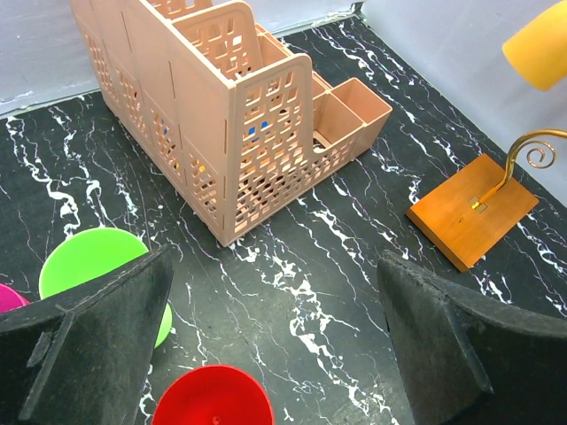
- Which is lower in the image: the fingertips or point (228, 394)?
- In the image, point (228, 394) appears lower than the fingertips.
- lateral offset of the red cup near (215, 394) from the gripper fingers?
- The lateral offset of the red cup near (215, 394) from the gripper fingertips is 0.051 m to the left.
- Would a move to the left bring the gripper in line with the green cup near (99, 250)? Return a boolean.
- true
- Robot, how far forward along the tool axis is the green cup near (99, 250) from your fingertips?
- The remaining forward travel before the fingers are even with the green cup near (99, 250) is 0.084 m.
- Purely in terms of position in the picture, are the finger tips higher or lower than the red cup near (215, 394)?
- In the picture, the finger tips appear higher than the red cup near (215, 394).
